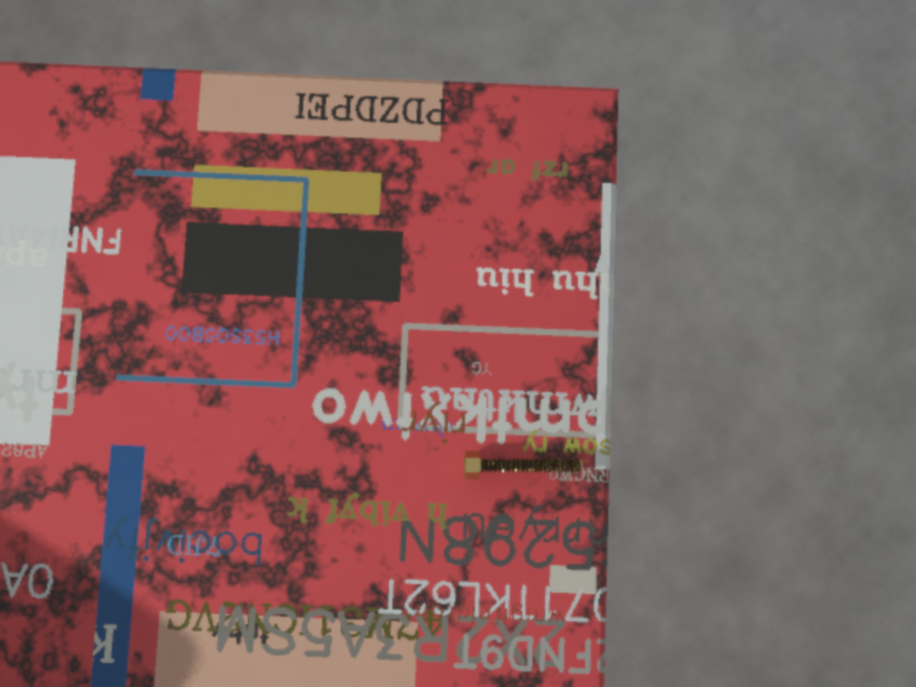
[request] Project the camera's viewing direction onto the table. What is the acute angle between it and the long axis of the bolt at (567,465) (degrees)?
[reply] 86
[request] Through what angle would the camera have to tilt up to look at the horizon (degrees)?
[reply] 83
